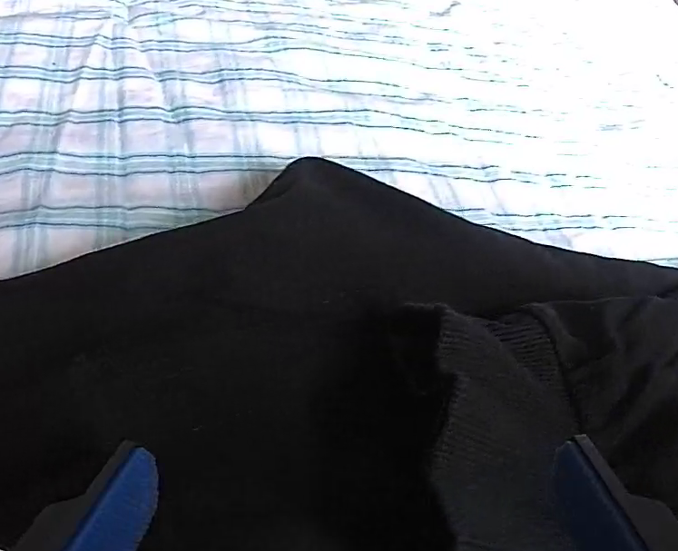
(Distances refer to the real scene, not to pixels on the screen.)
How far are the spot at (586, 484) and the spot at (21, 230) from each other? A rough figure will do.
approx. 21 centimeters

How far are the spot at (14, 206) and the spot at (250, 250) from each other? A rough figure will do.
approx. 10 centimeters

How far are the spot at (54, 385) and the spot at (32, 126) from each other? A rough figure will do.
approx. 15 centimeters

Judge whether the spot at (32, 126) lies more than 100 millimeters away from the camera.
yes

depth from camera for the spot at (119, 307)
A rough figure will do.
approx. 16 centimeters

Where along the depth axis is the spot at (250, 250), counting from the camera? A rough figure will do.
approx. 19 centimeters

